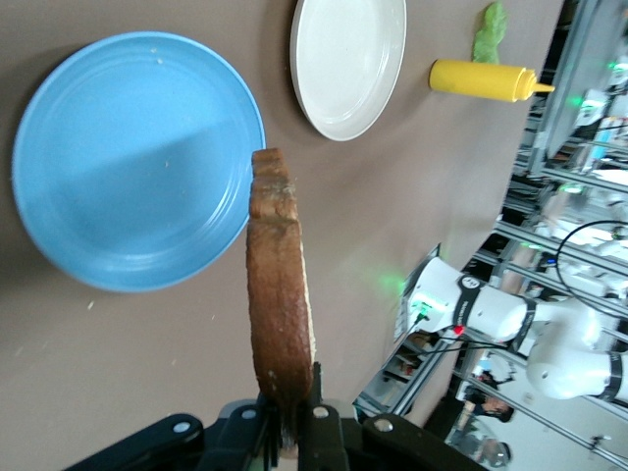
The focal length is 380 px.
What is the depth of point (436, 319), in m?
0.957
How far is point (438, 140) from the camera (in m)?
0.758
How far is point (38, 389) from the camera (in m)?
0.307
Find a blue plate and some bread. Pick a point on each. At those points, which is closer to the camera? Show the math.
Blue plate: at (138, 137), depth ≈ 28.9 cm
Bread: at (282, 336), depth ≈ 12.0 cm
Compare the depths: 12.0 < 28.9
Answer: bread
